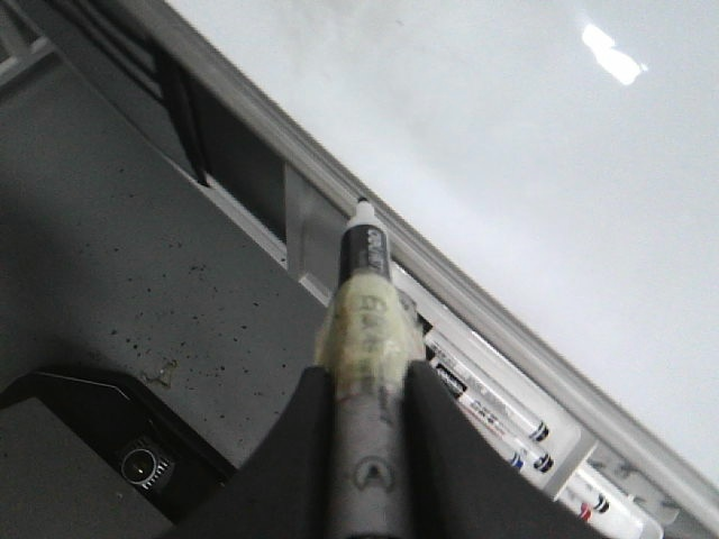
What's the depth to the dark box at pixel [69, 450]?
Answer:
approximately 75.8 cm
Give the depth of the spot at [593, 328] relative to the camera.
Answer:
approximately 24.2 cm
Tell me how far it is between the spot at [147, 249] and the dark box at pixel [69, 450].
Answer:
approximately 44.8 cm
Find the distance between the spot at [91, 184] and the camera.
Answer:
approximately 113.9 cm
